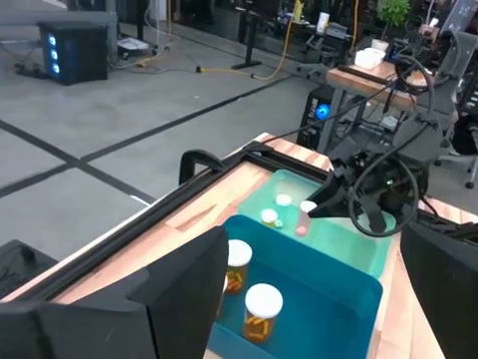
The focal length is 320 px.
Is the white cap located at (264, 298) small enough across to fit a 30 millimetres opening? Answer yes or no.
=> no
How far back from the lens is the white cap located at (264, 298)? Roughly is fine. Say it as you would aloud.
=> three hundred ninety-nine millimetres
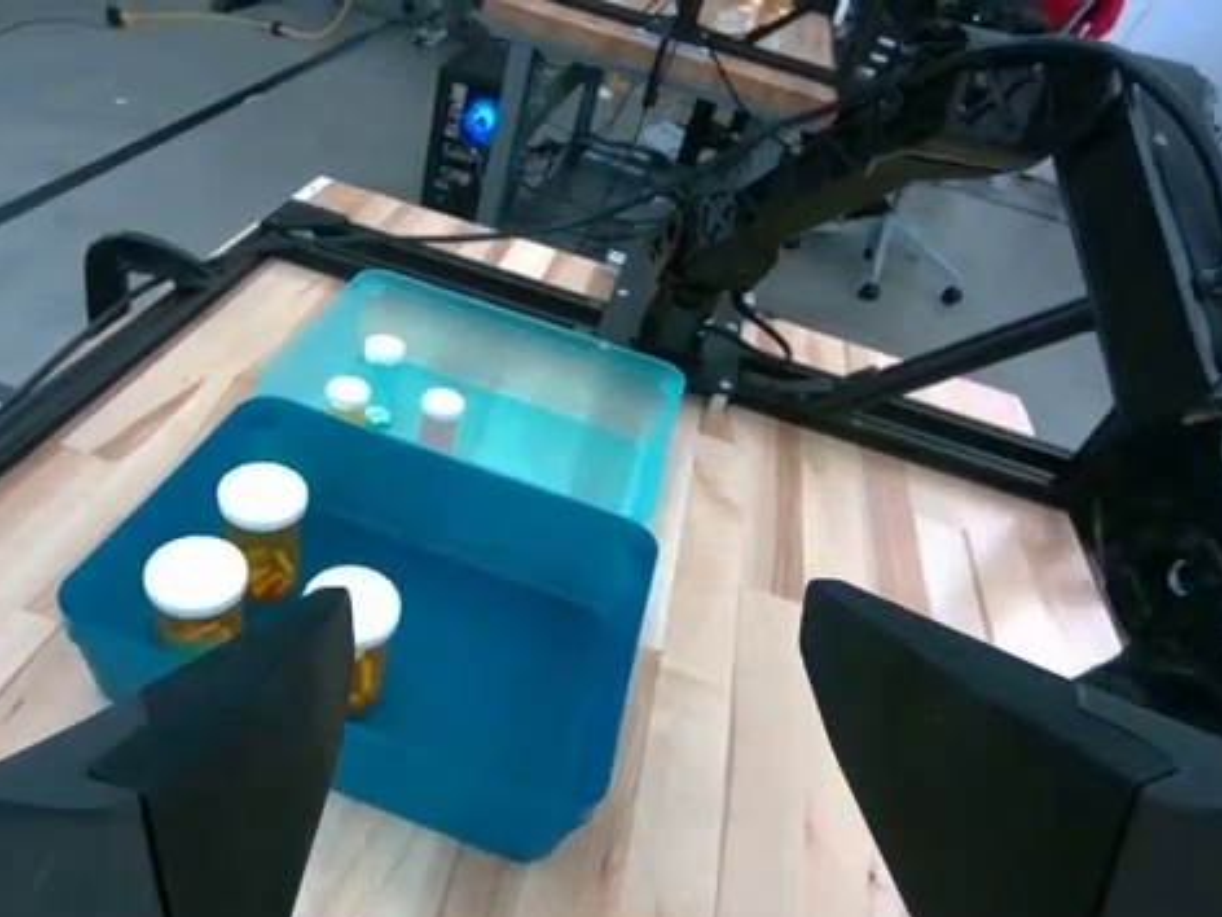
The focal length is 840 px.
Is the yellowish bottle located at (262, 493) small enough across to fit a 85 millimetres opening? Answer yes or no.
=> yes
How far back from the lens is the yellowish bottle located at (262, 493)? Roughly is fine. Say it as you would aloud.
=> four hundred thirty-eight millimetres
